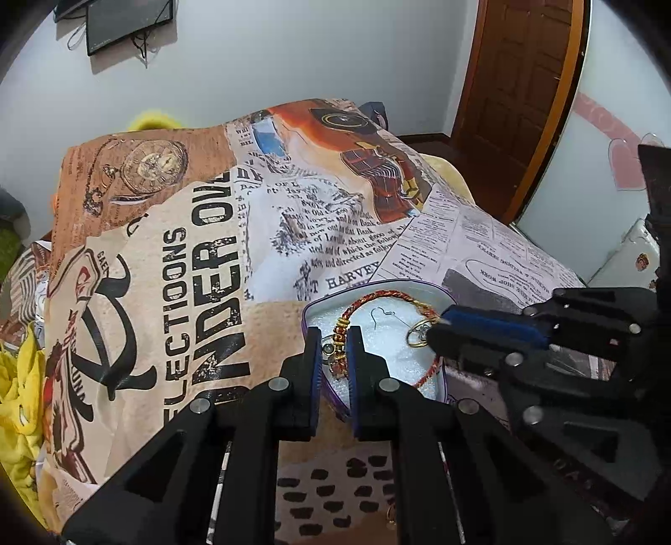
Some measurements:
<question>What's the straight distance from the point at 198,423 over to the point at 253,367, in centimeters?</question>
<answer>approx 9.1cm</answer>
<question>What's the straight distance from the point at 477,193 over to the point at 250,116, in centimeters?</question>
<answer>approx 143.1cm</answer>
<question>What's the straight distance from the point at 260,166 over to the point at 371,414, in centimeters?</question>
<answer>approx 36.3cm</answer>
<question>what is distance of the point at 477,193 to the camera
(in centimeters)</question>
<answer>It's roughly 144.3cm from the lens.</answer>
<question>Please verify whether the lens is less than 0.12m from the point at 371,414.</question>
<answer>Yes.</answer>
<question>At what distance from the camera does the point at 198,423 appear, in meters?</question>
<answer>0.057m from the camera.</answer>
